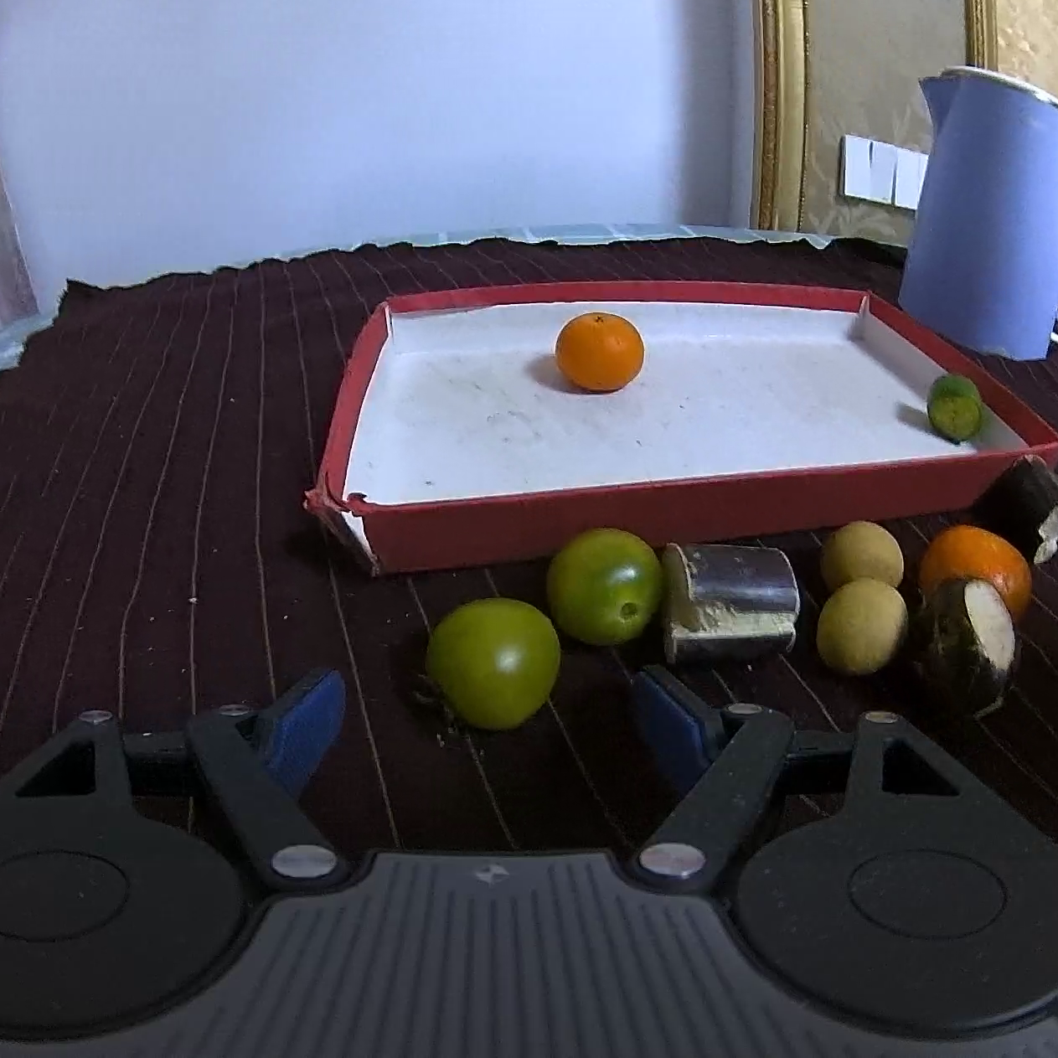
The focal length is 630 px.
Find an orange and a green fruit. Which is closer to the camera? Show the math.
Orange: at (601, 348), depth ≈ 28.3 cm
Green fruit: at (493, 655), depth ≈ 14.6 cm
Comparison: 14.6 < 28.3
Closer to the camera: green fruit
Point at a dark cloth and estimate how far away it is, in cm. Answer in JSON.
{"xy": [111, 541], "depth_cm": 22.6}
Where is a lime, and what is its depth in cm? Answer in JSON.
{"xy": [954, 398], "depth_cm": 24.1}
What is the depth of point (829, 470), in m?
0.187
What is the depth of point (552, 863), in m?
0.060
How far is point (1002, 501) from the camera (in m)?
0.198
